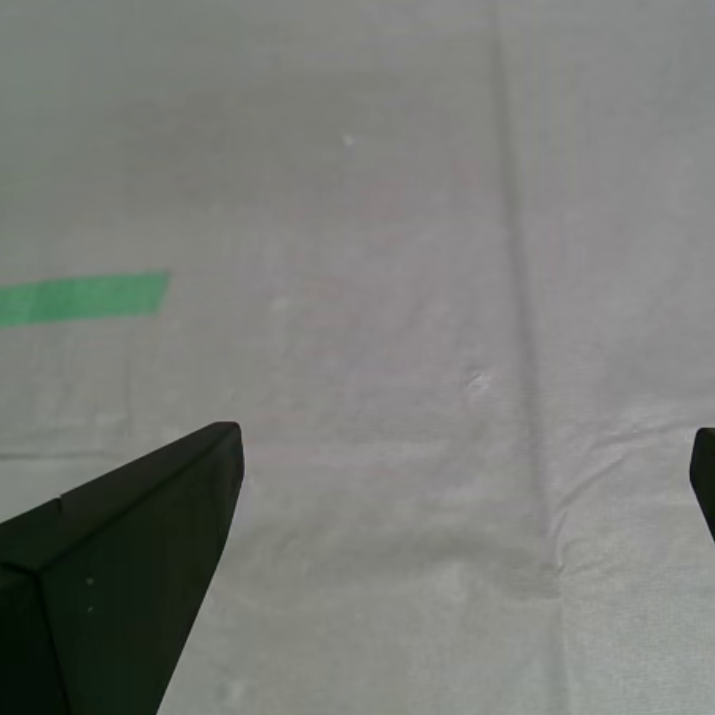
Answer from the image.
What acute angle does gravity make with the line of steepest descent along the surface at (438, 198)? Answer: 90°
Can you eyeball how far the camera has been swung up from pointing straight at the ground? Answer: 7°
